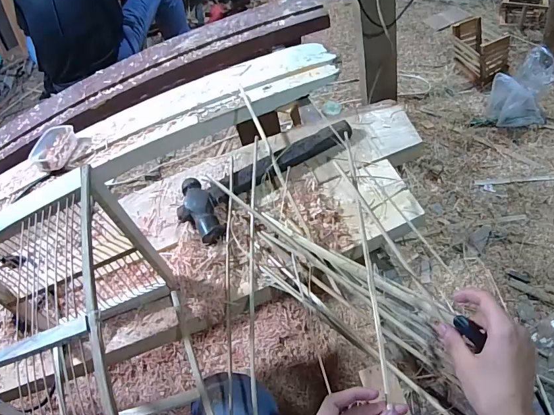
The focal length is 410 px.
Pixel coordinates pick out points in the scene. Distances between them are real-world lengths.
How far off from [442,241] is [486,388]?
0.801 m

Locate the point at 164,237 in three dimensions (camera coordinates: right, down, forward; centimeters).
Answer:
(-16.2, 4.3, 56.7)

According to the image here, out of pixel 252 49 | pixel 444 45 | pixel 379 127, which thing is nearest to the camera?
pixel 379 127

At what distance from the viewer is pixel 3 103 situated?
7.630 ft

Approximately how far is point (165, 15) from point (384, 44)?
42.33 inches

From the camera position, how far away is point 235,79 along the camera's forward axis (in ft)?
2.428

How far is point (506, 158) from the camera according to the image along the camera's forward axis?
1.179m

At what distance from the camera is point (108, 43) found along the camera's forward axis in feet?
4.208

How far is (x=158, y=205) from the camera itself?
603 millimetres

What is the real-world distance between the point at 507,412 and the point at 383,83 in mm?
1101

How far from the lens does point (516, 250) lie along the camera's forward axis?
3.196 ft

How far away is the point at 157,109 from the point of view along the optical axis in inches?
29.22

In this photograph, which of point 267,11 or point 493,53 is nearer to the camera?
point 267,11

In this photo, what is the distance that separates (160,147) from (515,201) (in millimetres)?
1002

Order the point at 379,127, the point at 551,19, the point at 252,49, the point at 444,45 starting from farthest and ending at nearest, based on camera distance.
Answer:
the point at 444,45
the point at 551,19
the point at 252,49
the point at 379,127

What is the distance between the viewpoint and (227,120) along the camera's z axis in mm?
712

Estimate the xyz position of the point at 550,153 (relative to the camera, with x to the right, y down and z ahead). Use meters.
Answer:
(0.933, -0.189, 1.152)

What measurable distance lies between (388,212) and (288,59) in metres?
0.390

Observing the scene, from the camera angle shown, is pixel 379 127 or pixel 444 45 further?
pixel 444 45

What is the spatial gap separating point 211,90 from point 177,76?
154 mm

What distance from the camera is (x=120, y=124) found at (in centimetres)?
74.7

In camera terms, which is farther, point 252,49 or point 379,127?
point 252,49

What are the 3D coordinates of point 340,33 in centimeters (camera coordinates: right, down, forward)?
(28.0, -82.6, 178.1)
